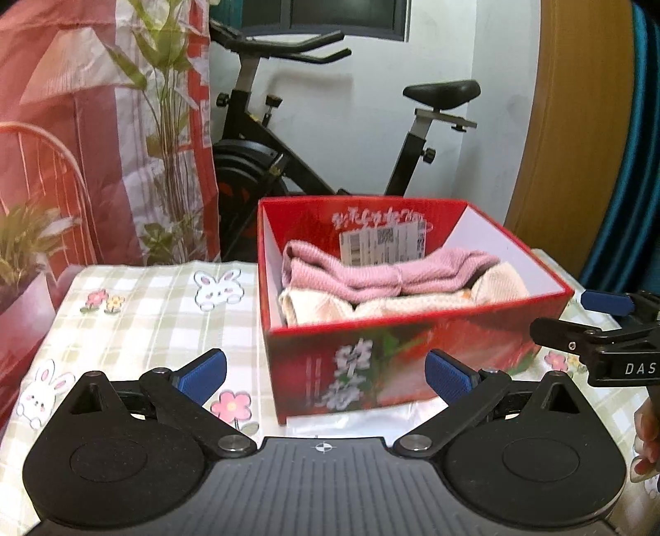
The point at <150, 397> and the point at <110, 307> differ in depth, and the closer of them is the point at <150, 397>.
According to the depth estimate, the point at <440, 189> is 123.8 cm from the camera.
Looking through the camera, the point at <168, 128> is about 62.3 cm away.
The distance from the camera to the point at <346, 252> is 43.0 cm.
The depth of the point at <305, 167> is 98.9 cm.
